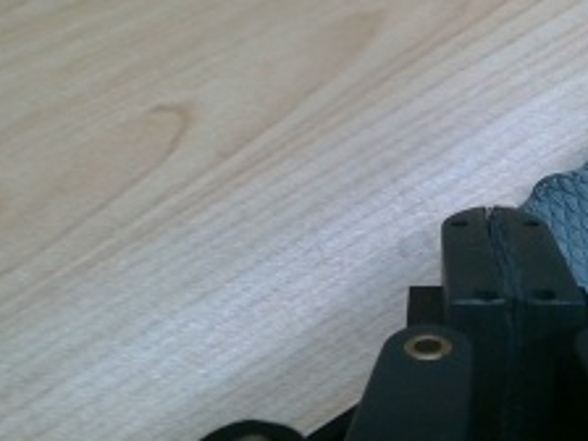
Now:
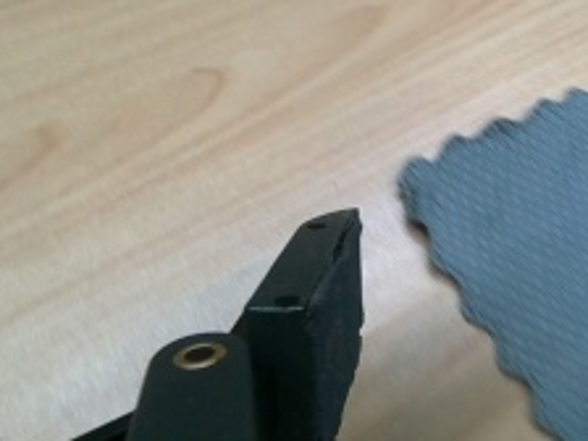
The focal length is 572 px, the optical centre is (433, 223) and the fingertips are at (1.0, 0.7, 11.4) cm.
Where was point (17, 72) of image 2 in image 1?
out of view
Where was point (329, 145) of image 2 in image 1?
[313, 197]
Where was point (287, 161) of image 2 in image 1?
[263, 220]
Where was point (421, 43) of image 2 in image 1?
[425, 57]
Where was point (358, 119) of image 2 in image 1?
[347, 162]
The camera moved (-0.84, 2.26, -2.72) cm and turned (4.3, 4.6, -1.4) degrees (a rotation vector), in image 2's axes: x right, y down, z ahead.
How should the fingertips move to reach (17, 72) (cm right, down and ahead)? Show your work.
Same point in image 1: out of view, so can't triangulate
Depth by eye ≈ 14.3 cm
Right of the camera = (x - centre x) × depth / focal length = (17 - 433) × 14.3 / 572 = -10.4 cm
Down from the camera = (y - centre y) × depth / focal length = (72 - 223) × 14.3 / 572 = -3.8 cm
Offset = (right, down, depth) - fingertips = (-10.4, -3.8, 14.3) - (1.0, 0.7, 11.4) = (-11.4, -4.5, 2.9) cm
Would the fingertips close on that exact spot? no
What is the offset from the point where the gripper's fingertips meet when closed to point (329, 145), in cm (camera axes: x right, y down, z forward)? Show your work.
Same point in image 1: (313, 197)
Lens distortion: small
With the camera's turn undone = (313, 197) rotated by (-4.3, -4.6, 1.4) degrees = (264, 236)
Shift in y = 236 - 145 = 91 px
Pixels from centre = 236 - 223 = 13 px
Depth = (focal length × move down - pixels from centre × move ahead) / shift = (572 × 2.26 - 13 × (-2.72)) / 91 = (1292.72 - (-35.36)) / 91 = 1328.08 / 91 = 14.6 cm
Right of the camera = (x - centre x) × depth / focal length = (329 - 433) × 14.6 / 572 = -2.7 cm
Down from the camera = (y - centre y) × depth / focal length = (145 - 223) × 14.6 / 572 = -2.0 cm
Offset = (right, down, depth) - fingertips = (-2.7, -2.0, 14.6) - (1.0, 0.7, 11.4) = (-3.7, -2.7, 3.2) cm
Would the fingertips close on that exact spot? no
